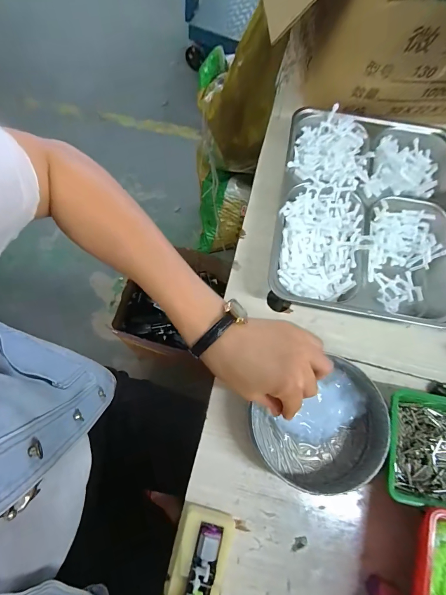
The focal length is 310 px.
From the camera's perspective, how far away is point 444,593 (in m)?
0.27

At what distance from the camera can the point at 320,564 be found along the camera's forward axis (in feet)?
0.96

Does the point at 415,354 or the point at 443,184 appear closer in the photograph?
the point at 415,354

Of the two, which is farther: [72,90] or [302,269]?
[72,90]

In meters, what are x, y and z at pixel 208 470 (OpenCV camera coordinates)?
(-0.018, 0.193, 0.310)

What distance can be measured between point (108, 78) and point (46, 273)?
894 mm

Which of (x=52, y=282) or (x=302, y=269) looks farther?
(x=52, y=282)

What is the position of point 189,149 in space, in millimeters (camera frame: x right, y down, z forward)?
(-156, -590, 1370)

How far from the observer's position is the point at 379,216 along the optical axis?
43.2cm

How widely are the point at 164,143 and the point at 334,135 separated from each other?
1.08m

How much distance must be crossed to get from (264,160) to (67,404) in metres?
0.42

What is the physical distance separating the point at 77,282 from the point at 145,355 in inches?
15.18

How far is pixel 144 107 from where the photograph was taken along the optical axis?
144.2 cm

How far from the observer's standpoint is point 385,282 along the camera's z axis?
1.378 ft

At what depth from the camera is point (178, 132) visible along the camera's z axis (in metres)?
1.39

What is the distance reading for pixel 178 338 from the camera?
80.4 cm

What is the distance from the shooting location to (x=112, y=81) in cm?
140.2

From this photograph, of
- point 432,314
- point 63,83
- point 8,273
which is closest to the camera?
point 432,314

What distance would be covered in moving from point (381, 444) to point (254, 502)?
14.4 centimetres

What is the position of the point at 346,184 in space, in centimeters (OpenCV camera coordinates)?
(14.9, -13.2, 42.3)

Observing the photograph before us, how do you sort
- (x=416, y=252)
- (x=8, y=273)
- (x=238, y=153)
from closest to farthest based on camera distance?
(x=416, y=252)
(x=238, y=153)
(x=8, y=273)

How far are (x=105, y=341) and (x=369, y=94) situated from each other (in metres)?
0.95

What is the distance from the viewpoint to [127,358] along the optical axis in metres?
1.02
